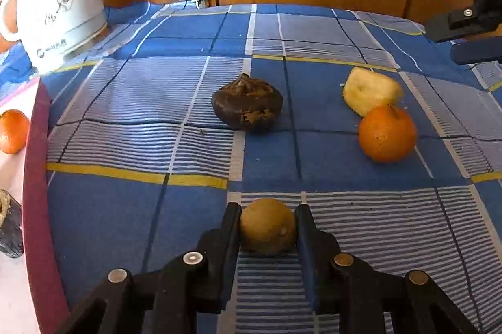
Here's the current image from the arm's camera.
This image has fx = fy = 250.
<question>If objects in the photo were listed from top to bottom, which of the small brown round fruit at <267, 231> or the orange at <387, 132> would come earlier?
a) the orange b) the small brown round fruit</question>
<answer>a) the orange</answer>
<question>Which way should I push the orange at <387, 132> to get it farther from the small brown round fruit at <267, 231>: left or right, from the camera's view?
a) left b) right</question>
<answer>b) right</answer>
<question>Would you need to add to the blue checked cloth at <126, 208>'s x-coordinate to reach the centre's x?
a) yes b) no</question>
<answer>a) yes</answer>
<question>If the aim is to nudge the orange at <387, 132> so it ends up further from the small brown round fruit at <267, 231>, should the gripper contact the orange at <387, 132> on its left or right side from the camera's perspective?
a) left b) right</question>
<answer>a) left</answer>
